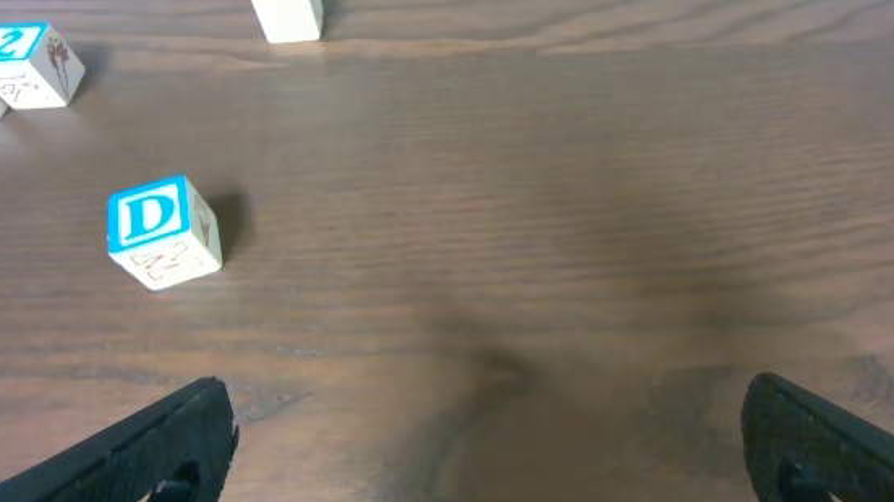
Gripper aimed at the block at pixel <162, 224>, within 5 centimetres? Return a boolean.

false

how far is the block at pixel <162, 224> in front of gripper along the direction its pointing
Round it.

The block at pixel <162, 224> is 0.11 metres ahead.

